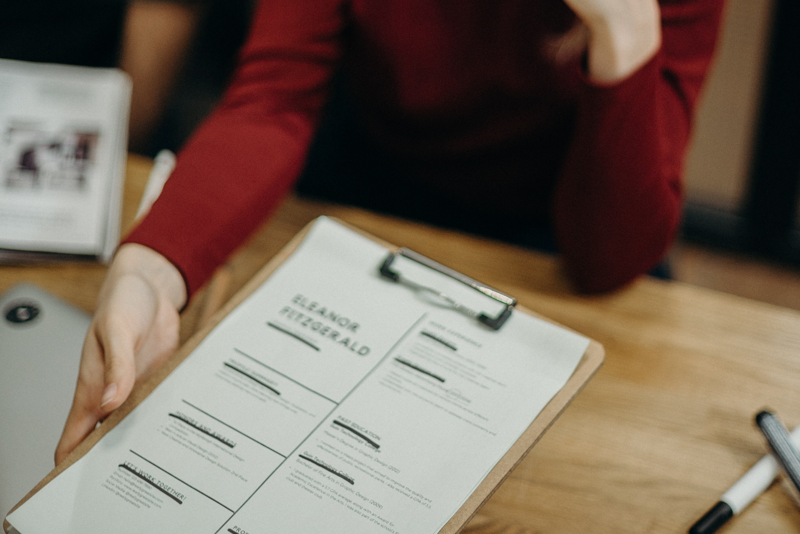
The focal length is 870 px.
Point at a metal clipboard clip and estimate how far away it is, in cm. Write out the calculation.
Position in the image: (442, 295)
Opposite edges: (386, 259), (510, 315)
Size in pixels = sqrt((510 - 386)**2 + (315 - 259)**2) = 136 px
Physical size ~ 9.2 cm
Distance from the camera = focal length * physical size / size in pixels = 870 * 9.2 / 136 = 58.9 cm
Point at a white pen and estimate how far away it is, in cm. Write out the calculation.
Position in the image: (156, 181)
Opposite edges: (137, 219), (169, 151)
Size in pixels = sqrt((169 - 137)**2 + (219 - 151)**2) = 75 px
Physical size ~ 6.8 cm
Distance from the camera = focal length * physical size / size in pixels = 870 * 6.8 / 75 = 78.9 cm
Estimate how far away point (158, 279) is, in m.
0.64
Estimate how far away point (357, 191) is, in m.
0.95
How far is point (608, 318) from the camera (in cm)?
70.1
